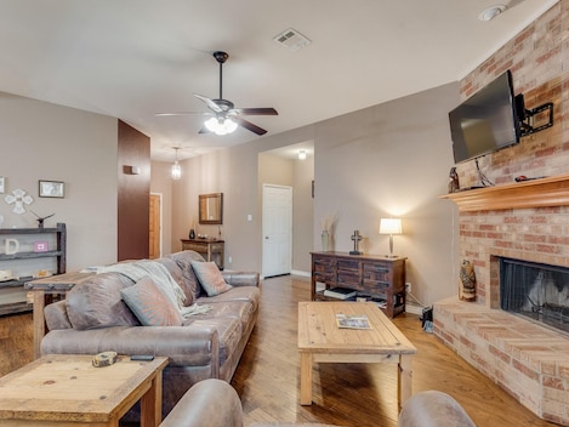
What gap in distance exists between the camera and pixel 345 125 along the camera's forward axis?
4846 millimetres

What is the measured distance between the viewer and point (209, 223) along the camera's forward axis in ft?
23.5

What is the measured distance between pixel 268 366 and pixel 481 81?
3.43 meters

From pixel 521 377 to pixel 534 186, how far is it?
4.42ft

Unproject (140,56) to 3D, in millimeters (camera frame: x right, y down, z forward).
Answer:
(-1410, -1532, 3162)

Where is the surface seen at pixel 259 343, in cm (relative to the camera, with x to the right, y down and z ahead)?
(-24, 125, 299)

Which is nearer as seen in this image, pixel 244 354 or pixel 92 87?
pixel 244 354

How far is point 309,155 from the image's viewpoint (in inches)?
256

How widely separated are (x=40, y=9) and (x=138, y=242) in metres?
3.84

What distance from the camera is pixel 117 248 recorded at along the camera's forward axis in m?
5.11

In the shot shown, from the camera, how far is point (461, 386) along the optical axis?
2209 millimetres

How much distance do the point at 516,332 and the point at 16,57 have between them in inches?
204

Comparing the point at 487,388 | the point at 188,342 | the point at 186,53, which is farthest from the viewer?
the point at 186,53

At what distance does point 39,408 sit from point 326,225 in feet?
13.8

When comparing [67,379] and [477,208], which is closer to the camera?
[67,379]

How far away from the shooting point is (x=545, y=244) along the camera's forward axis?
2.36m

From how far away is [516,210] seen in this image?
8.75ft

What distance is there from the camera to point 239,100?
4204 millimetres

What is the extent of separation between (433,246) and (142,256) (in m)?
4.83

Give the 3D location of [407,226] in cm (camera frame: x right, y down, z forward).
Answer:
(161, 17, 410)

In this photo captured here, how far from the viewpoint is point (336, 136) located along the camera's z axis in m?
4.96

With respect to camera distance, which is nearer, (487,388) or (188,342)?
(188,342)

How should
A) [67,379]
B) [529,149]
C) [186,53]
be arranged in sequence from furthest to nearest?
[186,53], [529,149], [67,379]
